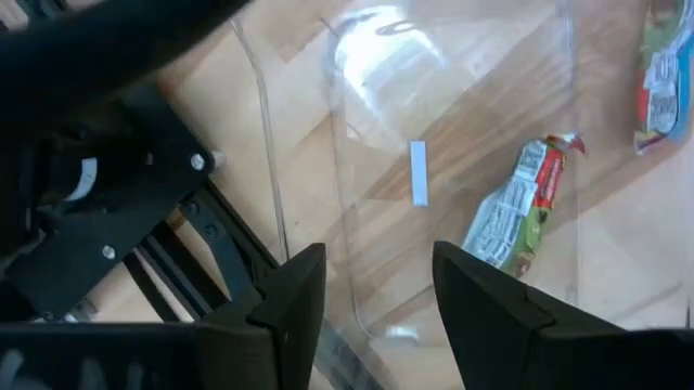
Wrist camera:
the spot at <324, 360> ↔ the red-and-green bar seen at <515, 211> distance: 6.7 inches
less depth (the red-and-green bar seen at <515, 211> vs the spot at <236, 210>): the red-and-green bar seen at <515, 211>
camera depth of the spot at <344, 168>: 9.5 inches
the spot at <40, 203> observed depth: 6.8 inches
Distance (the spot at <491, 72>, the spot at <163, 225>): 10.0 inches
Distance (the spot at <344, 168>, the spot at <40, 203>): 6.6 inches
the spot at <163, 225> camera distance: 10.5 inches
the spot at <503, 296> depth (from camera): 2.8 inches
